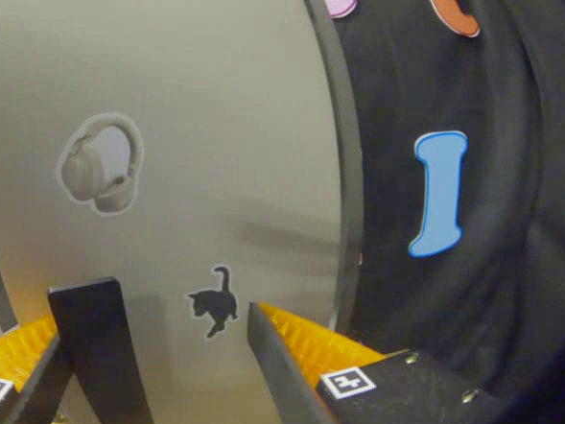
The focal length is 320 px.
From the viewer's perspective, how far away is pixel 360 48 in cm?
52.0

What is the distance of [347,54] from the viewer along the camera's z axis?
0.521 meters

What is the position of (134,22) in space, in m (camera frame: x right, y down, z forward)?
(-0.061, -0.102, 0.107)

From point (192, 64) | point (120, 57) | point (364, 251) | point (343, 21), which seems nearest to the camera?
point (120, 57)

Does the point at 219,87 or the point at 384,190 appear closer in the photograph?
the point at 219,87

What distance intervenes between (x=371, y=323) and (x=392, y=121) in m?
0.529

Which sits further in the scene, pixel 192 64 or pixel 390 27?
pixel 390 27

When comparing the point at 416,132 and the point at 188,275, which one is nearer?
the point at 188,275

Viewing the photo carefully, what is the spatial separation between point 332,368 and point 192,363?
93 millimetres

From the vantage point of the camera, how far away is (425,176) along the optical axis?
60.3 centimetres

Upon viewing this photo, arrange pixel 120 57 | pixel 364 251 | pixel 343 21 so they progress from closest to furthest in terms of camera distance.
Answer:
1. pixel 120 57
2. pixel 343 21
3. pixel 364 251

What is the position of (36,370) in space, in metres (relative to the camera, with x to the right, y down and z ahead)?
(-0.074, 0.067, 0.067)

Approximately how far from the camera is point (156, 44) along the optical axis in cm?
11.6

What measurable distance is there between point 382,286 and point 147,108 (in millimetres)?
691

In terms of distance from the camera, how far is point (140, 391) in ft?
0.391

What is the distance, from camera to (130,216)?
0.121 meters

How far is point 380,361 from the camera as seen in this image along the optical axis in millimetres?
94

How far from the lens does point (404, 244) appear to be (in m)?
0.652

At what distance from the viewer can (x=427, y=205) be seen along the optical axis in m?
0.621

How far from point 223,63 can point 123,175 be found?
0.086 m

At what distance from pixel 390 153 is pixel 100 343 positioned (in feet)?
1.943

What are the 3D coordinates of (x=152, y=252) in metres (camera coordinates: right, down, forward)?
(-0.058, 0.022, 0.130)

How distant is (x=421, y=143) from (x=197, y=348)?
593 millimetres
